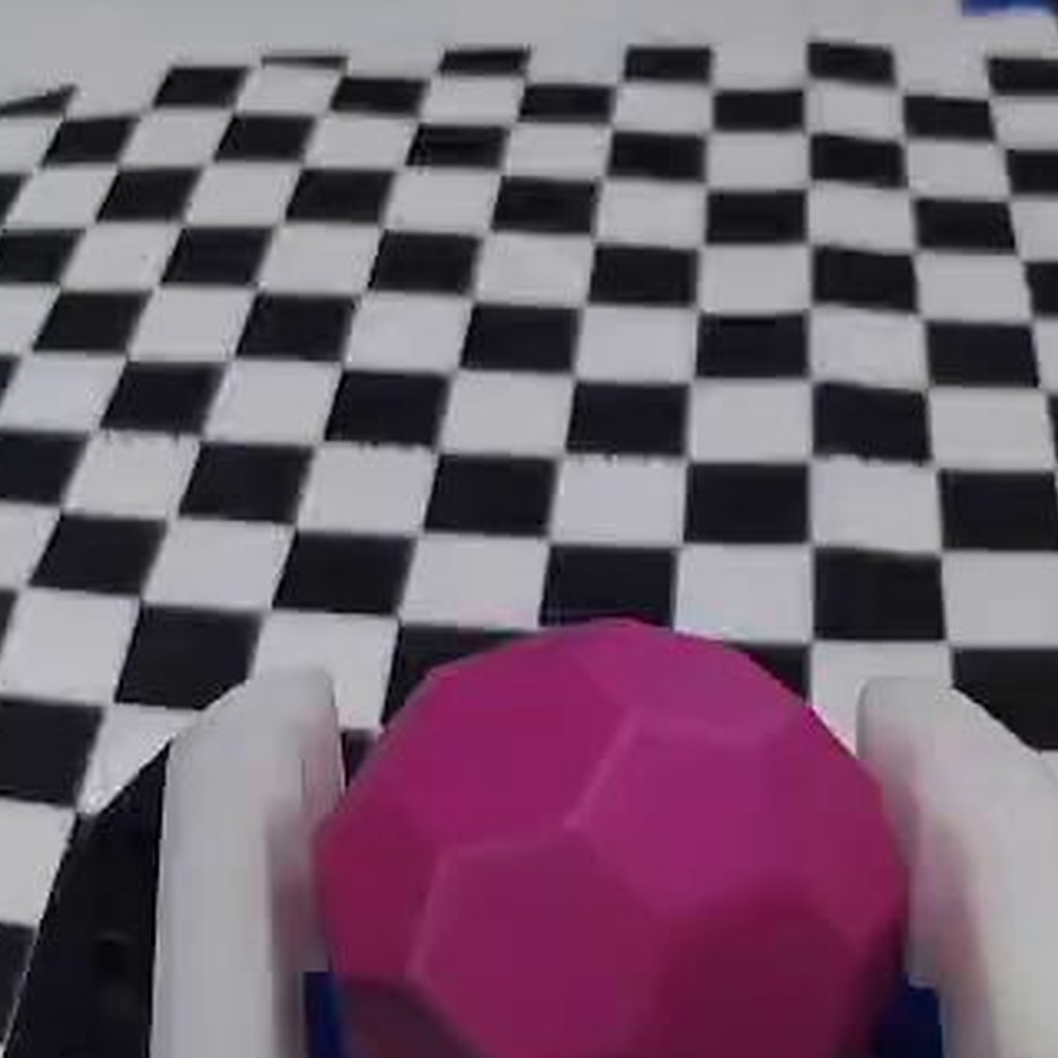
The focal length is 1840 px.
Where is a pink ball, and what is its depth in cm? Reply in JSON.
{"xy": [611, 870], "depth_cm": 9.4}
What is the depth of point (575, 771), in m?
0.099
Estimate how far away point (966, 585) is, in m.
0.276
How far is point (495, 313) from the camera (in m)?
0.323
